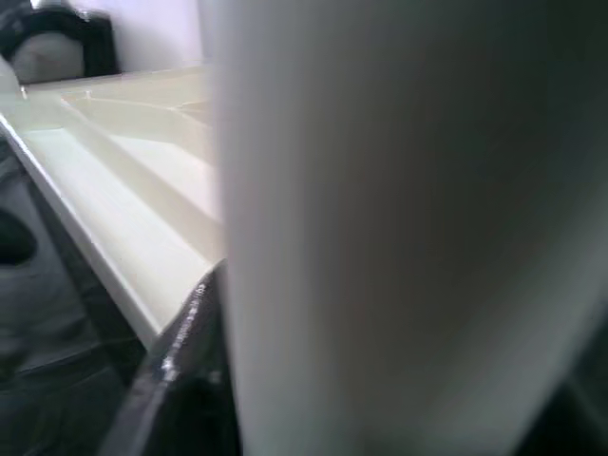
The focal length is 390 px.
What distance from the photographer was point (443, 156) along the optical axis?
0.147 feet

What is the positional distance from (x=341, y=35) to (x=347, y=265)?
28mm

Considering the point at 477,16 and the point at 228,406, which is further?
the point at 228,406

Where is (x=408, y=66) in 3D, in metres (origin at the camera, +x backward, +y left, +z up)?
(-0.042, -0.012, 0.017)

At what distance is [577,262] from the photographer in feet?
0.17

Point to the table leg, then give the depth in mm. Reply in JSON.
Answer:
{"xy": [400, 228], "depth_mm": 48}

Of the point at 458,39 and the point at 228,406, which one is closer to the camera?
the point at 458,39

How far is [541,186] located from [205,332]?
2.10 inches

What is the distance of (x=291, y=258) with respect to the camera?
53mm

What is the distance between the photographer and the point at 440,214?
0.05 meters

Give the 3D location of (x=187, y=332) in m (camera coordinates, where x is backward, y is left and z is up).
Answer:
(-0.064, 0.019, -0.018)

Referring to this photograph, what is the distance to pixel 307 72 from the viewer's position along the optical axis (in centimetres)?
4.0

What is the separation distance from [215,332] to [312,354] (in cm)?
1.7

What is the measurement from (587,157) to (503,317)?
2.4 cm

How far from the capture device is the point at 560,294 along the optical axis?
0.183ft

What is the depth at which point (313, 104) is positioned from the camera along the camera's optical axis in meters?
0.04

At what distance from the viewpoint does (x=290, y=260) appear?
53 mm
